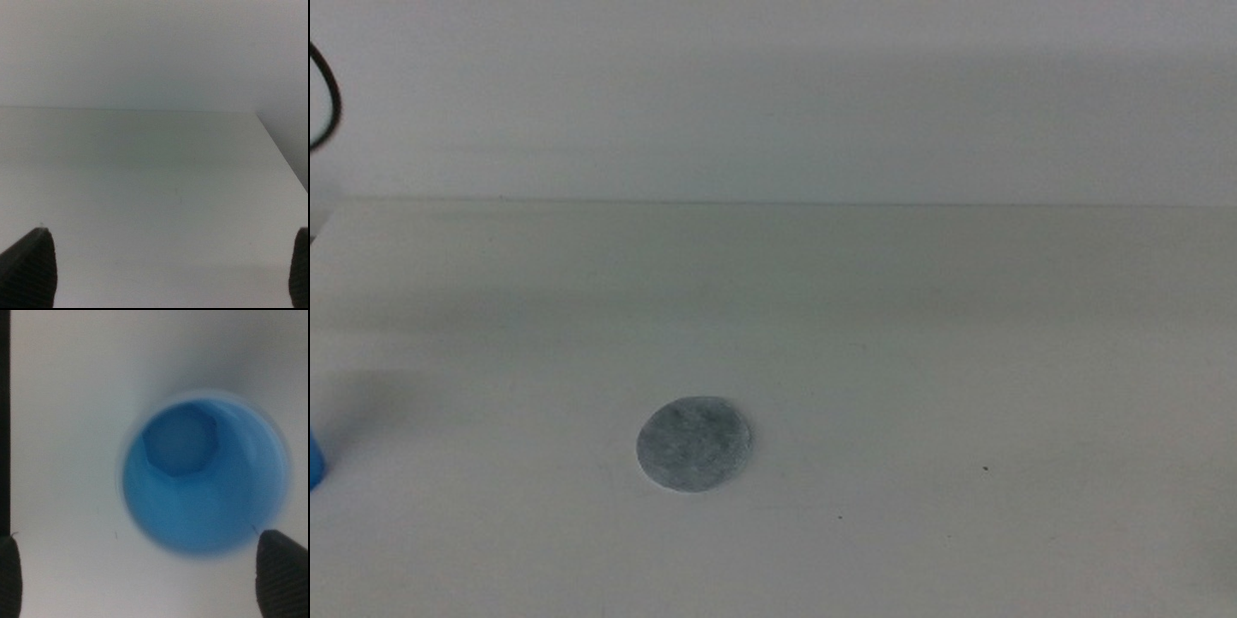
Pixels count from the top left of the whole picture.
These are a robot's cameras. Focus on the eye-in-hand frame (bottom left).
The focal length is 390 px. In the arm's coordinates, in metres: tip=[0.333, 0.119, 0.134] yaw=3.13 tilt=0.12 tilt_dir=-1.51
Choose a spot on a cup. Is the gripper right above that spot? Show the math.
Cup: pixel (206, 473)
Going straight down, the gripper lands at: (134, 462)
Gap right in the picture ≈ 0.041 m
Gap up in the picture ≈ -0.007 m
Picture right, in the arm's axes = (cos(yaw), sin(yaw)) = (cos(3.13), sin(3.13)) = (-1.000, 0.012)
Picture up, in the arm's axes = (-sin(yaw), cos(yaw)) = (-0.012, -1.000)
Move = gap right * picture right + gap up * picture up = 0.041 * (-1.000, 0.012) + (-0.007) * (-0.012, -1.000) = (-0.041, 0.007) m
Target = tip + move = (0.333, 0.119) + (-0.041, 0.007) = (0.292, 0.126) m
Length of the move = sqrt((-0.041)^2 + 0.007^2) = 0.042 m
Lined up (within 0.02 m)? 0.042 >= 0.02, so no
